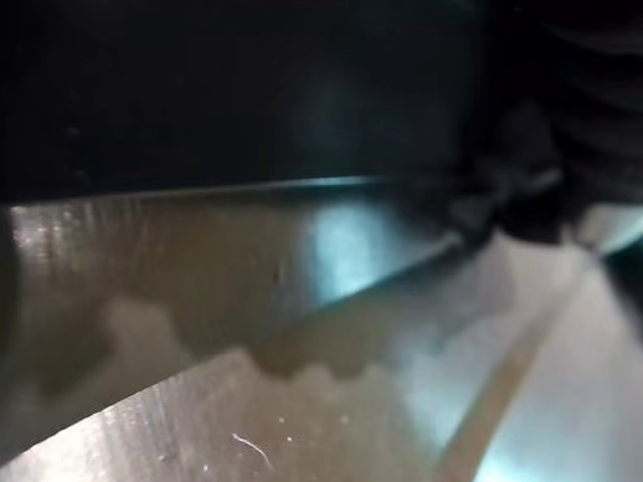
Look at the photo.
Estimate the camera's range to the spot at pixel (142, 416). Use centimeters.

around 9.9 centimeters

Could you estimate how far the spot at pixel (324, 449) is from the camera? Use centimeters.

around 13.2 centimeters

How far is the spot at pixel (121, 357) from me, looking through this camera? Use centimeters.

around 10.4 centimeters

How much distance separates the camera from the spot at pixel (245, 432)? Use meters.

around 0.115 meters

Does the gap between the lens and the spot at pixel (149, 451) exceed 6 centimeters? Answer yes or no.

yes

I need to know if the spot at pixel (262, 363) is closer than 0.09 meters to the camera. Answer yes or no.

no

